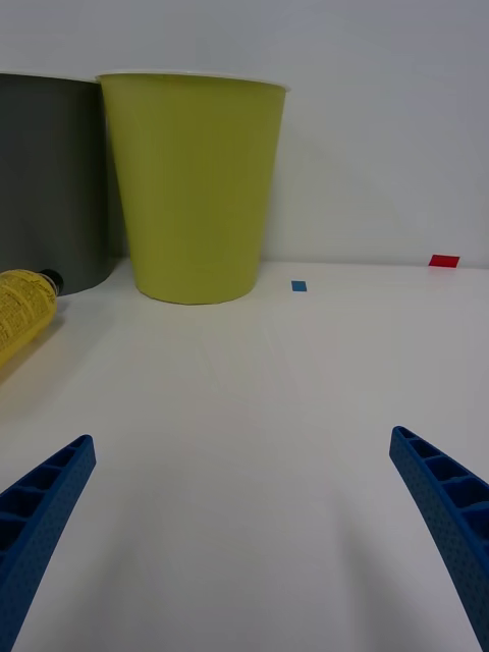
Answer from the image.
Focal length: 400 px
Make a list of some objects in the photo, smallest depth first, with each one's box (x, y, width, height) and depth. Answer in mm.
- yellow bottle: [0, 270, 63, 97]; 348 mm
- yellow-green bin: [99, 72, 188, 232]; 380 mm
- dark gray bin: [0, 74, 110, 219]; 431 mm
- blue tape square: [291, 280, 16, 12]; 531 mm
- red tape piece: [429, 255, 30, 13]; 627 mm

